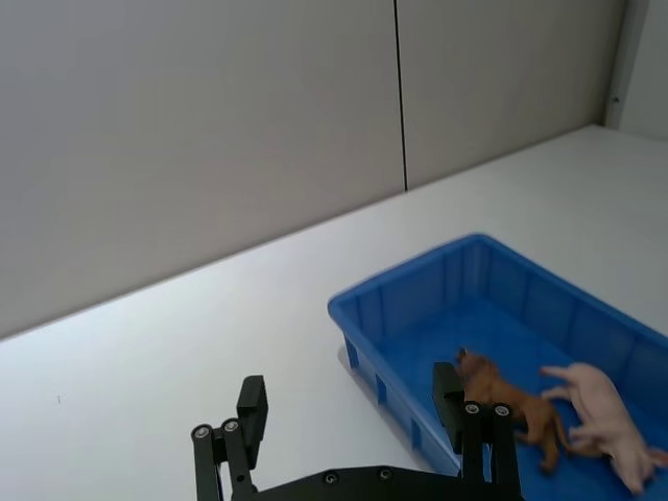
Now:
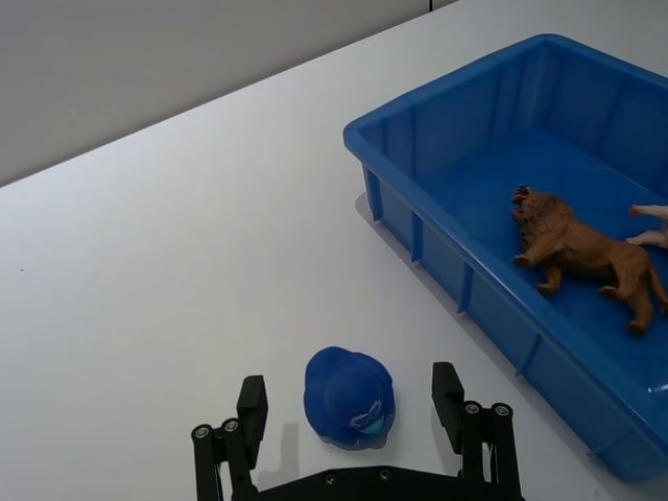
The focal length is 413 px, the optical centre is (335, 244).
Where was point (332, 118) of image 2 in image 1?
[323, 280]
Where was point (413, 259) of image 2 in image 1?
[379, 401]
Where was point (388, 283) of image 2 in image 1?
[360, 424]
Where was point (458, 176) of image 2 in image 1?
[418, 335]
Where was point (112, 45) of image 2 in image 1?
[157, 219]
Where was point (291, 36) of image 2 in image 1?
[294, 211]
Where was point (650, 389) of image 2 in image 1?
out of view
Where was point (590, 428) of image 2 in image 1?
out of view
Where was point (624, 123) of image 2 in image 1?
[535, 302]
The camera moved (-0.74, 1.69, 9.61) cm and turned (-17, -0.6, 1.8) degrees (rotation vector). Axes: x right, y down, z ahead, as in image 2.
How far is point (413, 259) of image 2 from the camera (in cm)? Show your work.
Match in image 1: (379, 401)
Lens distortion: small
Corrected for the turn = (379, 401) rotated by (17, 0.6, -1.8) degrees = (383, 270)
Shift in x = 383 - 413 = -30 px
Pixels from centre = 383 - 335 = 48 px
Depth = (focal length × move right - pixels from centre × move ahead) / shift = (413 × (-0.74) - 48 × 9.61) / (-30) = (-305.62 - 461.28) / (-30) = -766.9 / (-30) = 25.6 cm
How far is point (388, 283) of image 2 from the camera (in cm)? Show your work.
Match in image 1: (360, 424)
Lens distortion: small
Corrected for the turn = (360, 424) rotated by (17, 0.6, -1.8) degrees = (366, 291)
Shift in x = 366 - 388 = -22 px
Pixels from centre = 366 - 335 = 31 px
Depth = (focal length × move right - pixels from centre × move ahead) / shift = (413 × (-0.74) - 31 × 9.61) / (-22) = (-305.62 - 297.91) / (-22) = -603.53 / (-22) = 27.4 cm
